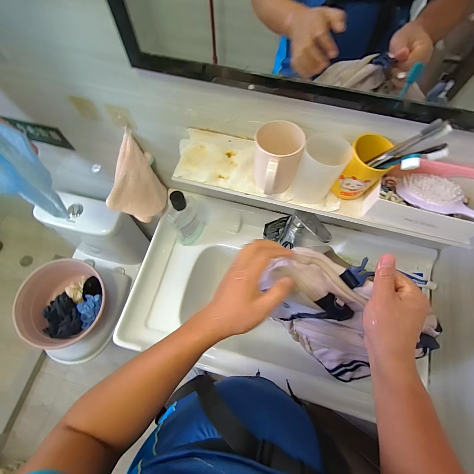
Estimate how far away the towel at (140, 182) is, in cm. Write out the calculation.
Edges: (129, 131), (109, 208)
Actual span ≈ 21.3 cm
Span in the image = √((129 − 109)² + (208 − 131)²) = 80 px
Focal length ≈ 250 px
Distance from the camera = focal length × actual span / span in the image = 250 × 21.3 / 80 = 66.6 cm
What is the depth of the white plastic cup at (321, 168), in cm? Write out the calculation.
Edges: (333, 133), (310, 204)
Actual span ≈ 13.8 cm
Span in the image = √((333 − 310)² + (204 − 133)²) = 75 px
Distance from the camera = focal length × actual span / span in the image = 250 × 13.8 / 75 = 46.0 cm
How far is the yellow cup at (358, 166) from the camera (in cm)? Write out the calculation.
Edges: (381, 135), (349, 200)
Actual span ≈ 13.1 cm
Span in the image = √((381 − 349)² + (200 − 135)²) = 72 px
Distance from the camera = focal length × actual span / span in the image = 250 × 13.1 / 72 = 45.5 cm
